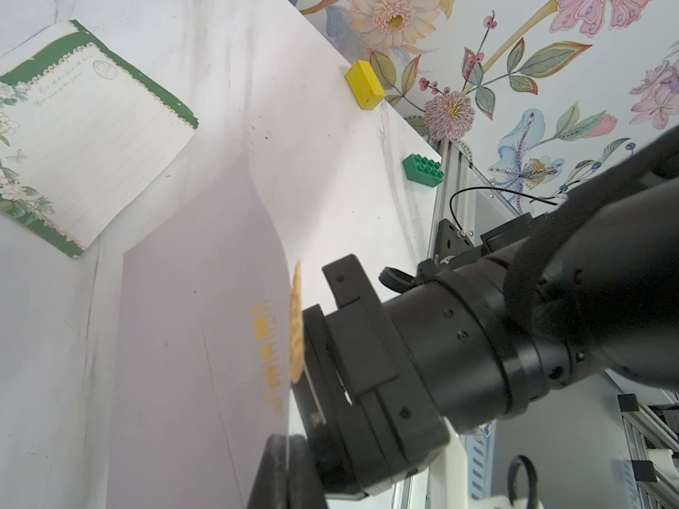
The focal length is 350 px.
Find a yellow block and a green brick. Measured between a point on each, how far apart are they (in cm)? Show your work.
Yellow block: at (368, 91), depth ≈ 50.8 cm
Green brick: at (423, 170), depth ≈ 52.0 cm
Gap across the image ≈ 13.6 cm
Depth gap = 52.0 − 50.8 = 1.2 cm
Total distance = √(gap across the image² + depth gap²) = √(13.6² + 1.2²) = 13.7 cm
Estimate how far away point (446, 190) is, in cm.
57.4
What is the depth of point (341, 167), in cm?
44.4
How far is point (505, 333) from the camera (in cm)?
12.6
